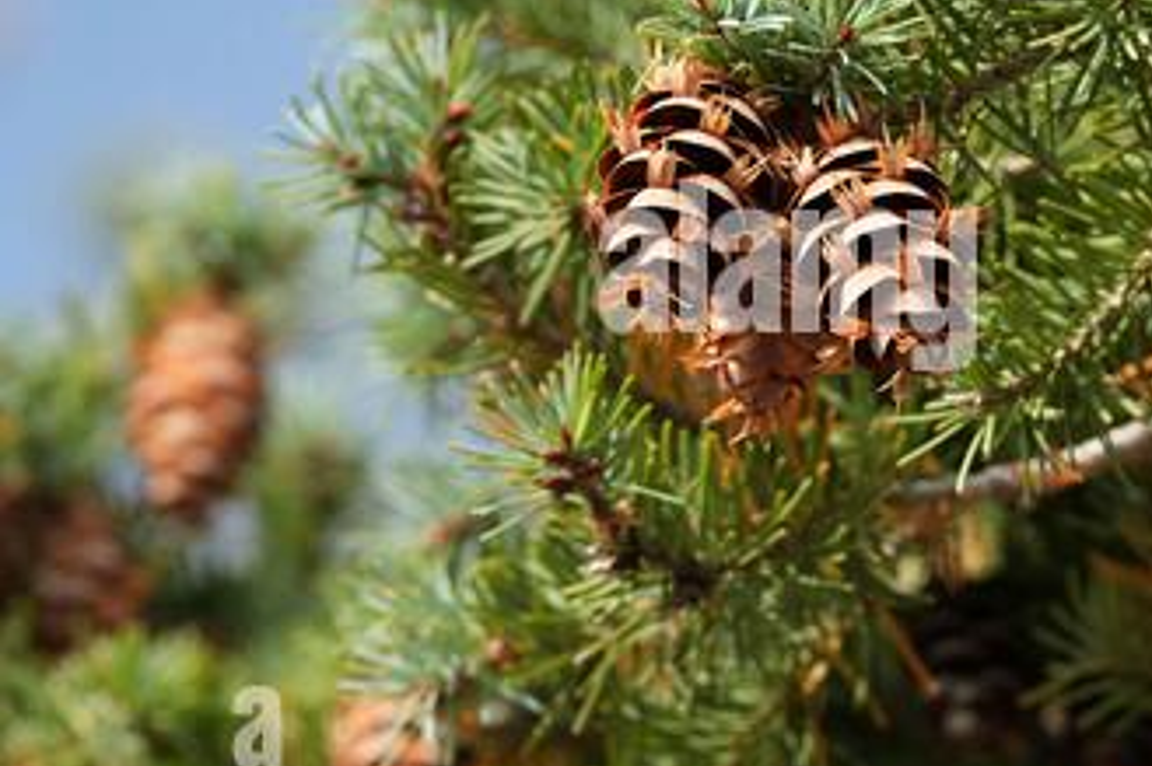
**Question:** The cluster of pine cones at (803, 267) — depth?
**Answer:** Approx. 31.6 inches.

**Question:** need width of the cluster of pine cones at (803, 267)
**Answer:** Approx. 2.8 inches.

